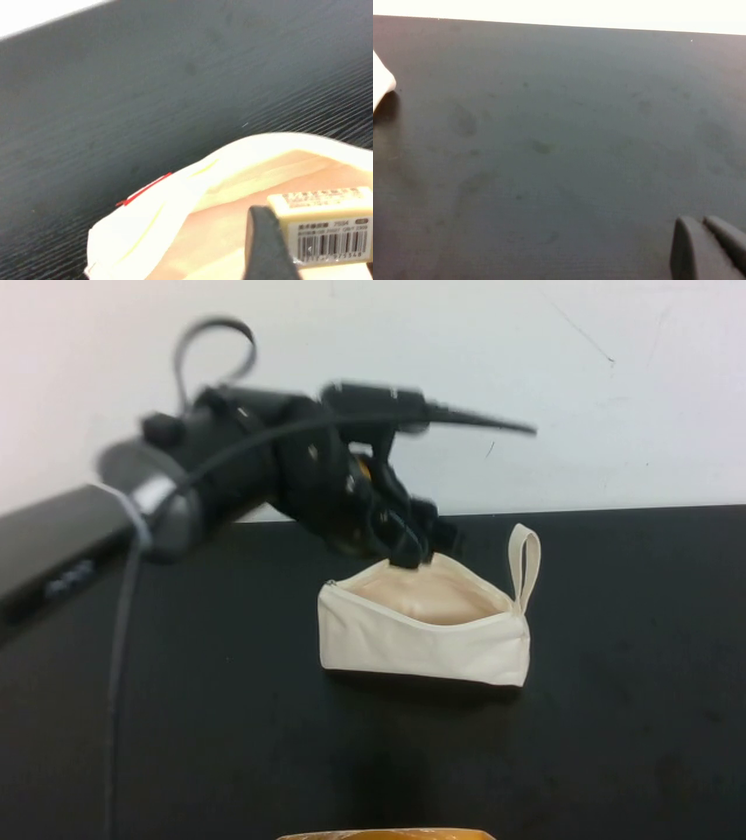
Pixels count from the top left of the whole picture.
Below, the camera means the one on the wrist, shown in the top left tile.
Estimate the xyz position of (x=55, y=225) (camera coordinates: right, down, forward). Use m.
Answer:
(-0.092, 0.058, 0.253)

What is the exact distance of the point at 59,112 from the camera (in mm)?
278

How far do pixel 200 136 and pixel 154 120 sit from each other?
0.04 metres

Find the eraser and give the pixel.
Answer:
(323,224)

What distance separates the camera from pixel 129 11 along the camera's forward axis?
0.32 meters

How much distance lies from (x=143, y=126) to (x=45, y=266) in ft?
0.40

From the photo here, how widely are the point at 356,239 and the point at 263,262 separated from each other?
0.04 m

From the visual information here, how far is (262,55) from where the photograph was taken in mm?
317

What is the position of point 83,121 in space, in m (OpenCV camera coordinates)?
(-0.079, -0.018, 0.279)

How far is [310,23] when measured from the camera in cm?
33.3

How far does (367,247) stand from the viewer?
10.9cm

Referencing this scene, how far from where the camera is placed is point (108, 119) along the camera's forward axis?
0.28m

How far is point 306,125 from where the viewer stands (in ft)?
0.99

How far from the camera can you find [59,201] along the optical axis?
25.9cm

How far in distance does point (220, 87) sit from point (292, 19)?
0.10 meters
